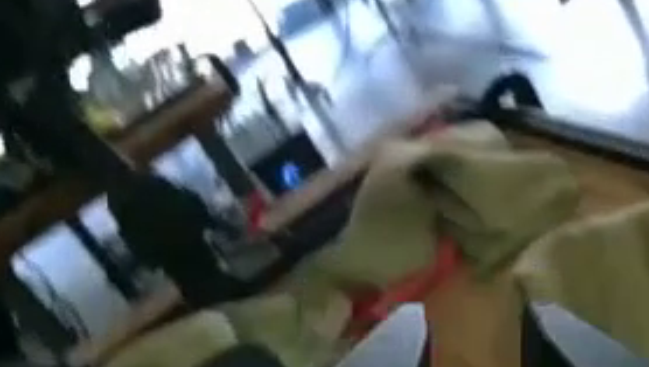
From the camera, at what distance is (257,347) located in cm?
50.1

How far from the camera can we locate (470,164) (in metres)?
0.651

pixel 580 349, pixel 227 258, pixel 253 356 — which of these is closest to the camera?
pixel 580 349

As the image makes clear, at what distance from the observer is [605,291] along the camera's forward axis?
0.430 meters

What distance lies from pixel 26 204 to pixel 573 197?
148.6 centimetres

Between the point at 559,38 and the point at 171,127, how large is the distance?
217.6 centimetres

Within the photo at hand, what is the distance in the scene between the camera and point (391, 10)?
4150 millimetres

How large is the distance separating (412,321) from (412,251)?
0.584 metres

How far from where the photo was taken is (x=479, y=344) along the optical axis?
1.847 ft

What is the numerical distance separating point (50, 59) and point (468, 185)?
1.101 feet

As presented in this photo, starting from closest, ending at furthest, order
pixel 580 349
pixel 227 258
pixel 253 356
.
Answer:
pixel 580 349
pixel 253 356
pixel 227 258

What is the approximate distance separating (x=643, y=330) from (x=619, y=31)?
9.632 ft

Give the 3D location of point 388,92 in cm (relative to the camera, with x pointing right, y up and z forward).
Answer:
(33.3, 45.4, 384.2)

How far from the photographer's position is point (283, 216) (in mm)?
935

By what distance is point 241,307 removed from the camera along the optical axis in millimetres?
804

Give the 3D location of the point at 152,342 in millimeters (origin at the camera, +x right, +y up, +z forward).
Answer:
(-141, -133, 653)

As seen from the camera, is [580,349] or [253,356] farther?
[253,356]

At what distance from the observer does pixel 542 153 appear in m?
0.750

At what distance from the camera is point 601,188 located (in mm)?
643

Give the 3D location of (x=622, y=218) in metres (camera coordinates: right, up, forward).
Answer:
(0.177, -0.021, 0.434)

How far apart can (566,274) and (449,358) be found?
0.143m
